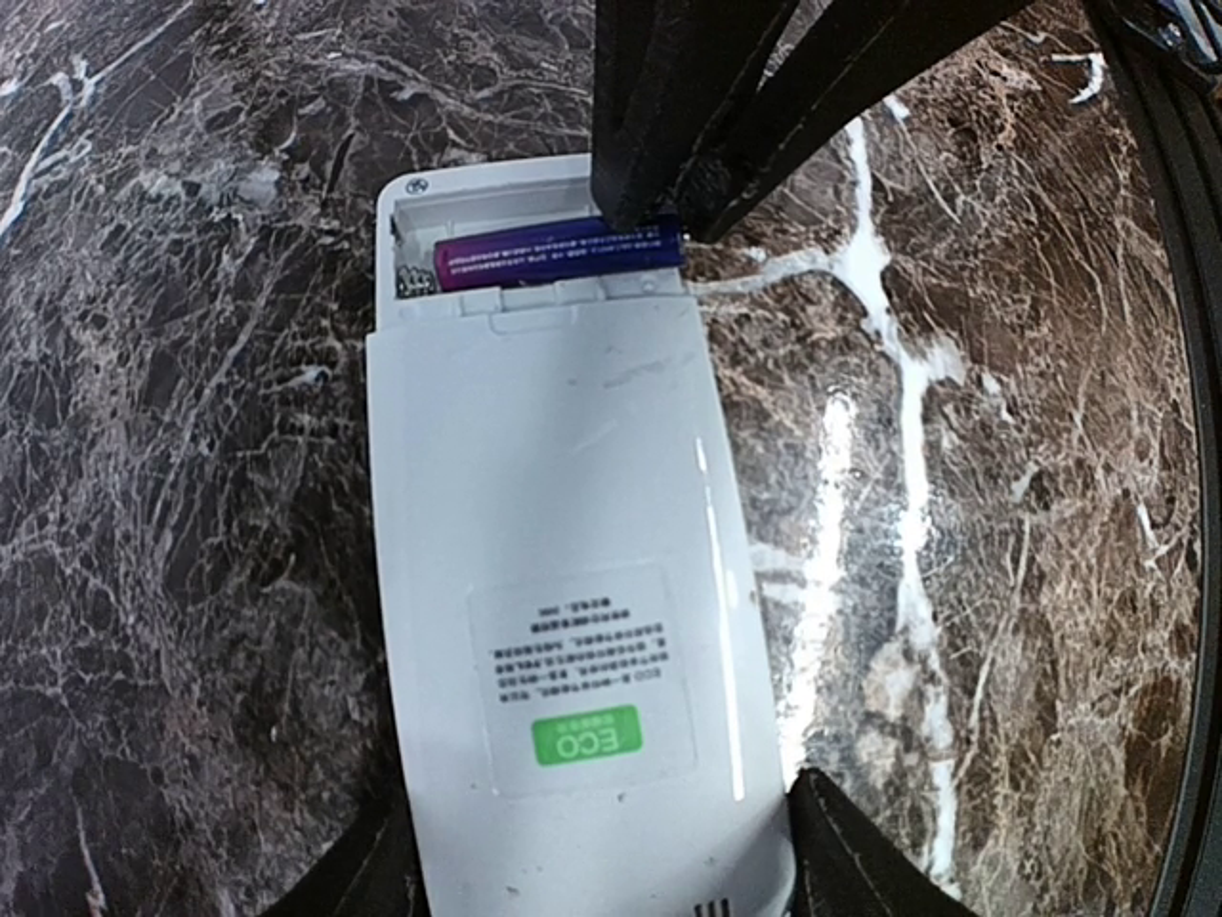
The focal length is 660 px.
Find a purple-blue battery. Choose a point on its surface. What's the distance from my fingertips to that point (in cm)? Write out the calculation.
Where the fingertips would meet: at (610, 808), depth ≈ 9.2 cm
Purple-blue battery: at (566, 249), depth ≈ 10.3 cm
Ahead = object depth − fingertip depth = 10.3 − 9.2 = 1.1 cm
Right of the fingertips ≈ -0.7 cm
Down from the fingertips ≈ -8.8 cm
Total distance = √(ahead² + right² + down²) = √(1.1² + (-0.7)² + (-8.8)²) = 8.9 cm
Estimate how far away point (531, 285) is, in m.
0.104
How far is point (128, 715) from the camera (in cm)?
9.5
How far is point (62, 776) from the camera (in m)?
0.089
